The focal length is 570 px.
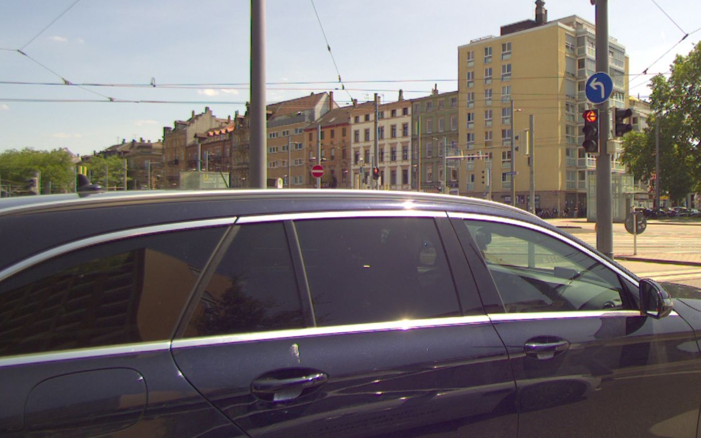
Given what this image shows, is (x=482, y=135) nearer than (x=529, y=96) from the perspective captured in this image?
No

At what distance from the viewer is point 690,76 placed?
196 ft

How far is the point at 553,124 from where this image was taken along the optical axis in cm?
6515

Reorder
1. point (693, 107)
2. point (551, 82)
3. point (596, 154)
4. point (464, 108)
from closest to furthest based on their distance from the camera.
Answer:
point (693, 107), point (551, 82), point (596, 154), point (464, 108)

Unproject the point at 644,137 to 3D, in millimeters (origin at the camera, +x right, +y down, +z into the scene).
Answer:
(35487, -9342, 64096)

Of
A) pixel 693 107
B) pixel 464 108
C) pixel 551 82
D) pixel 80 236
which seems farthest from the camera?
pixel 464 108

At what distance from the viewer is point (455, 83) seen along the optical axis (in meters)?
76.8

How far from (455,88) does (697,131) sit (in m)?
31.7

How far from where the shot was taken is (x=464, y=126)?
75.7 metres

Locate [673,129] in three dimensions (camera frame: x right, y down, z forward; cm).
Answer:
(3626, -956, 5924)

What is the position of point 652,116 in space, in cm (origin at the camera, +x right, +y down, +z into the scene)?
(3307, -1073, 5797)

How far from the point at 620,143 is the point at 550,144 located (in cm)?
1560

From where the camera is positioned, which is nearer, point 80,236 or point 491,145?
point 80,236

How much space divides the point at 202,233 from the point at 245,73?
7.61 meters

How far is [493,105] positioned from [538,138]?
818 centimetres

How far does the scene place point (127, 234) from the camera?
1.79m

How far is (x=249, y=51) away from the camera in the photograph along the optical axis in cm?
947

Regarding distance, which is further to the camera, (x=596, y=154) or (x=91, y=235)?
(x=596, y=154)

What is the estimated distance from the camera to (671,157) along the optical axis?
62732mm

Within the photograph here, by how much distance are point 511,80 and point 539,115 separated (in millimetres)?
6235

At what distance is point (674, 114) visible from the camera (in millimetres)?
58905

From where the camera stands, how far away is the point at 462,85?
75.8 meters

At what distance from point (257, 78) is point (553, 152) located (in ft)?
203
